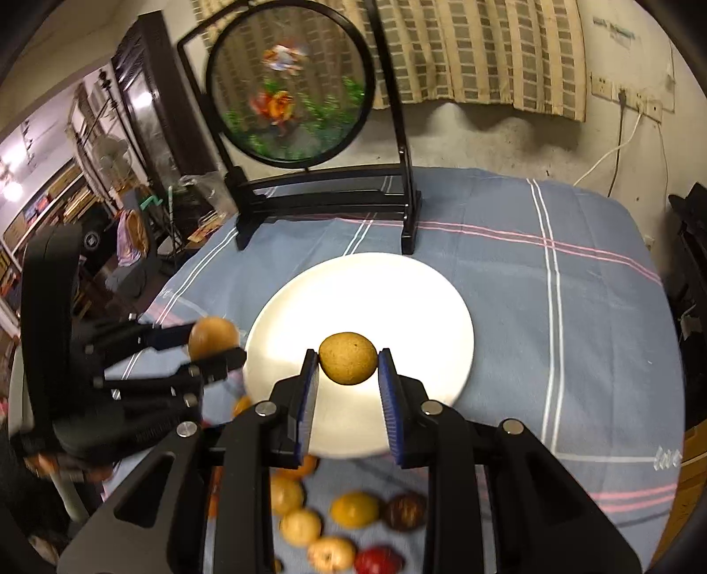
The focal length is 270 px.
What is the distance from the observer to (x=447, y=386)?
23.0 centimetres

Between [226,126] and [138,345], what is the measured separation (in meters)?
0.420

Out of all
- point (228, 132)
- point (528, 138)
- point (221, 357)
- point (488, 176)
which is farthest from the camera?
point (528, 138)

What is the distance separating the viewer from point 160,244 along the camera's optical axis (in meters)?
1.993

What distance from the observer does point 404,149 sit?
1.119 ft

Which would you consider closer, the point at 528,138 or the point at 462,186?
the point at 462,186

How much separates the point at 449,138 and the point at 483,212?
0.649 meters

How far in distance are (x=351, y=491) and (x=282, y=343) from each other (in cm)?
19.5

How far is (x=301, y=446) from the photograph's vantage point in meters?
0.070

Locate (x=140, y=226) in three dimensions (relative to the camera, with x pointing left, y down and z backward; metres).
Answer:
(1.483, -0.439, -1.466)

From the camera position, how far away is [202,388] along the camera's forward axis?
13.0 centimetres

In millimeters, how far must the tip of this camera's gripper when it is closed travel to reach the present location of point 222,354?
93

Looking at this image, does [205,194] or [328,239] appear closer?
[328,239]

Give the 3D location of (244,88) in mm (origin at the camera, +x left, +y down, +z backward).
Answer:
(171, -323, -326)

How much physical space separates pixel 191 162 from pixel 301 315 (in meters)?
1.455

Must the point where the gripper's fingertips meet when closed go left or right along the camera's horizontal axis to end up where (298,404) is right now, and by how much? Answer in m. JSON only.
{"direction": "left", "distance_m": 0.018}

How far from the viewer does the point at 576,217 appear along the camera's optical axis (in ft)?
1.080

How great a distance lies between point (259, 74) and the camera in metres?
0.303

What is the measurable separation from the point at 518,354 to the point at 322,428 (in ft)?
0.714

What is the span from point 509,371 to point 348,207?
360 mm

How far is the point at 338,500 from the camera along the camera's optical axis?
0.179m

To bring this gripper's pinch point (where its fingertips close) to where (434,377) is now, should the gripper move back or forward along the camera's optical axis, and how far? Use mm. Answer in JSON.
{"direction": "forward", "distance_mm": 124}

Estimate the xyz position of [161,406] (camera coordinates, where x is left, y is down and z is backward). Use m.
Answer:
(0.090, 0.056, -0.097)

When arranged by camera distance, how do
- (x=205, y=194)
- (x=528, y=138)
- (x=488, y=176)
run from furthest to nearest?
(x=205, y=194) > (x=528, y=138) > (x=488, y=176)

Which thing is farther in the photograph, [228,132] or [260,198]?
[260,198]

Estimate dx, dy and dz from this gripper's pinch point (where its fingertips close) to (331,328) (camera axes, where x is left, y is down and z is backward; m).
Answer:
(0.025, 0.013, -0.202)

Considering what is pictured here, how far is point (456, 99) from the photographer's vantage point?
65.9 cm
